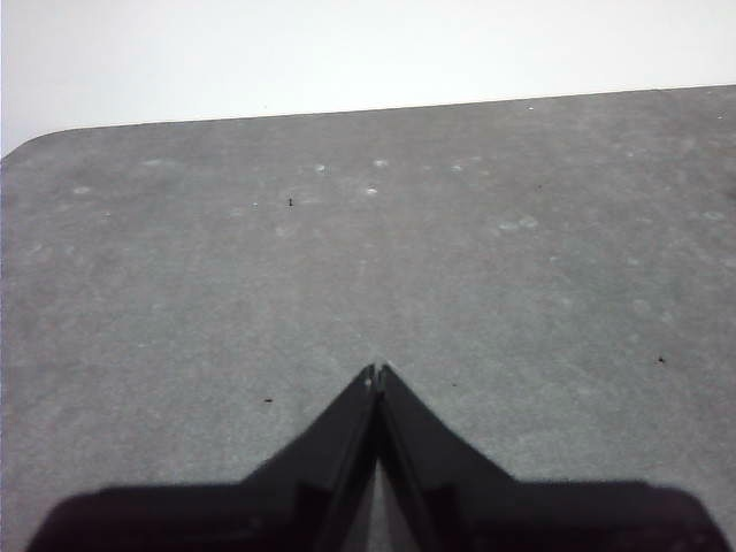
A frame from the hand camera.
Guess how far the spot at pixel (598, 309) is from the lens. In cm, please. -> It's about 34.0 cm away.
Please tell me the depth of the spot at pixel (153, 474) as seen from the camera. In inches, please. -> I'd estimate 9.7 in.
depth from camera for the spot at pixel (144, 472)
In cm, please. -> Roughly 24.9 cm.
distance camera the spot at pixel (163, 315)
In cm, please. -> 35.1 cm or so.
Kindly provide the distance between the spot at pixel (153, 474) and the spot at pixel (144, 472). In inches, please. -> It comes to 0.2 in.
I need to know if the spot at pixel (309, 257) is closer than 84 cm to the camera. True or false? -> True.
